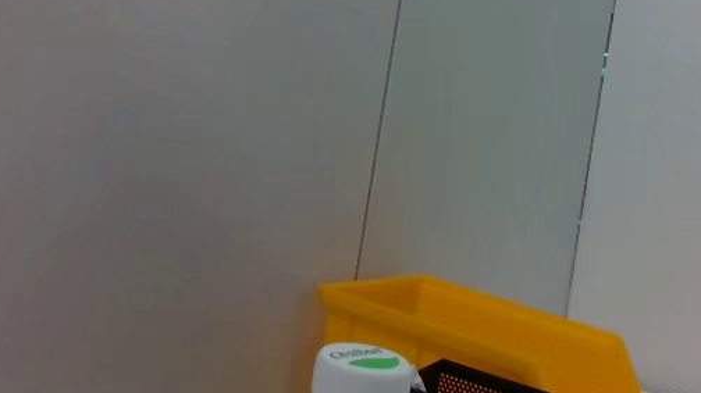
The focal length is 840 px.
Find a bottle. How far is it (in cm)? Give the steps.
Pixel: (362, 381)
Edge pixels: (312, 384), (409, 384)
Apparent span = 409 - 312 = 97 px
Physical span ≈ 3.1 cm
Depth = focal length · physical span / apparent span = 840 · 3.1 / 97 = 26.8 cm
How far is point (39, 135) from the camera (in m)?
0.47
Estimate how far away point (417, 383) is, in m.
0.48
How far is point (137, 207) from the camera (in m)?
0.53
